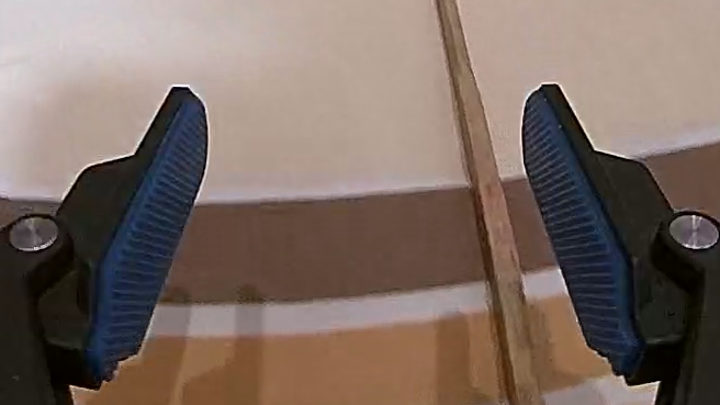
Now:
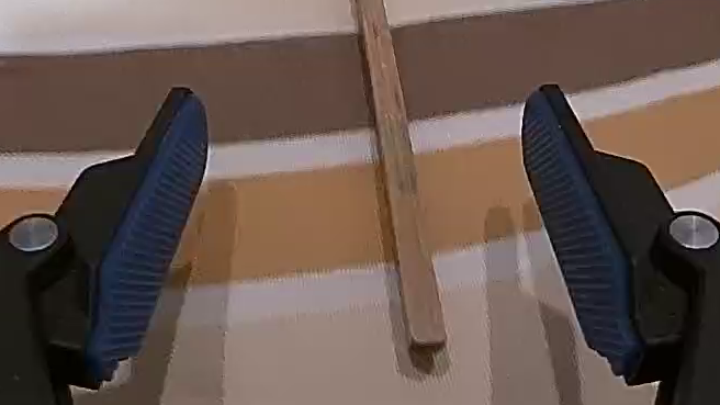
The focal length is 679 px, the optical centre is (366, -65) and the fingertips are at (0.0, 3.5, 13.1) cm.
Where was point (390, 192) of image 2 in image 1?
[507, 342]
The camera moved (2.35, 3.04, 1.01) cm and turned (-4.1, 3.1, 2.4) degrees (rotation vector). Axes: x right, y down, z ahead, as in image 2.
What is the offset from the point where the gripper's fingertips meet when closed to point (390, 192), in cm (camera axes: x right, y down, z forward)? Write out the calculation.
Same point in image 1: (507, 342)
Lens distortion: too large to triangulate
Depth by eye ≈ 13.0 cm
Right of the camera ≈ 0.5 cm
Down from the camera ≈ 5.2 cm
Offset = (right, down, depth) − fingertips = (0.5, 5.2, 13.0) − (0.0, 3.5, 13.1) = (0.5, 1.7, -0.1) cm
If I closed now, would that point be between the fingertips? maybe
